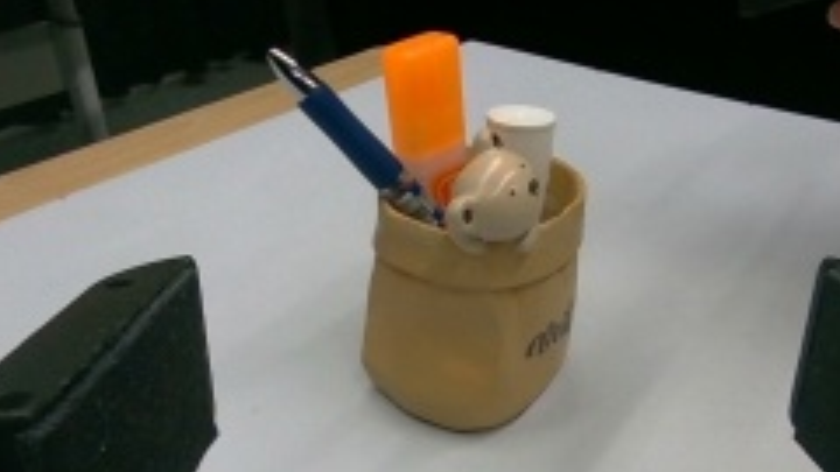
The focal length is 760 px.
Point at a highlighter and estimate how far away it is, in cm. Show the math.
Pixel: (418, 61)
Opposite edges: (419, 36), (432, 193)
Span in the image = √((432 − 419)² + (193 − 36)²) = 158 px
Physical span ≈ 5.1 cm
Depth = focal length × physical span / span in the image = 760 × 5.1 / 158 = 24.5 cm
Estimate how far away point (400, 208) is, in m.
0.25
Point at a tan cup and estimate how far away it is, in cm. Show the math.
Pixel: (467, 309)
Opposite edges: (373, 280), (571, 302)
Span in the image = √((571 − 373)² + (302 − 280)²) = 199 px
Physical span ≈ 7.0 cm
Depth = focal length × physical span / span in the image = 760 × 7.0 / 199 = 26.7 cm
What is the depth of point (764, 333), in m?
0.33
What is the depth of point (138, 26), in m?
2.27
